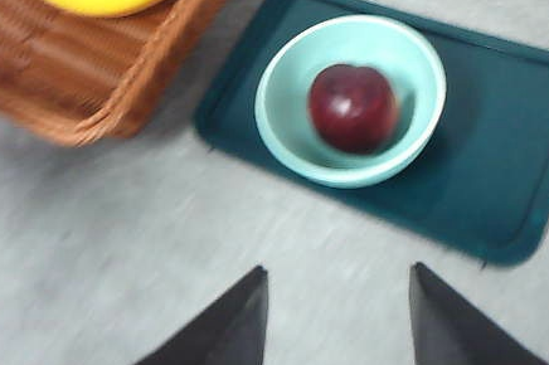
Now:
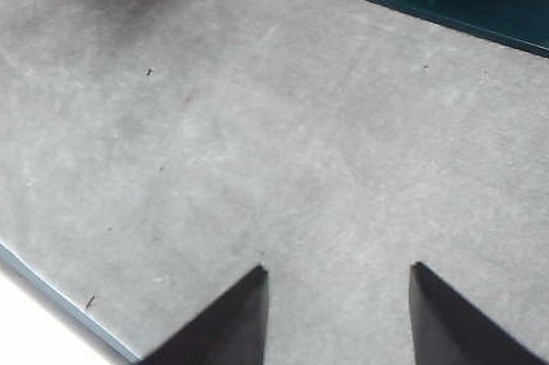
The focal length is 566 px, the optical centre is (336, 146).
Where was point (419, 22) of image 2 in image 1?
[320, 201]
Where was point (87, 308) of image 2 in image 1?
out of view
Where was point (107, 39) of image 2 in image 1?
[23, 200]
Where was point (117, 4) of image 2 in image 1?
[34, 163]
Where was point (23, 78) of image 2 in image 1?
out of view
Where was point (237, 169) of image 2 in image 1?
[153, 339]
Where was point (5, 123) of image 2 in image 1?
out of view
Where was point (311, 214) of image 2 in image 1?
out of view
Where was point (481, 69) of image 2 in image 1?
[372, 248]
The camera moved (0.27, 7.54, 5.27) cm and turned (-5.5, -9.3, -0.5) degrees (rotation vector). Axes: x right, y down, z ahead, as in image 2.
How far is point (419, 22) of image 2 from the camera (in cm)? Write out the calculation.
Same point in image 1: (320, 201)
Lens distortion: small
Corrected for the turn = (320, 201) rotated by (5.5, 9.3, 0.5) degrees = (412, 147)
Parallax in y = 147 - 22 = 125 px
Pixels from centre = 147 - 146 = 1 px
Depth = (focal length * move down - pixels from centre * move ahead) / parallax = (566 * 7.54 - 1 * 5.27) / 125 = (4267.64 - 5.27) / 125 = 4262.37 / 125 = 34.1 cm
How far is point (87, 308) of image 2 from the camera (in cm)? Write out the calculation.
Same point in image 1: out of view, so can't triangulate
Depth ≈ 34.9 cm
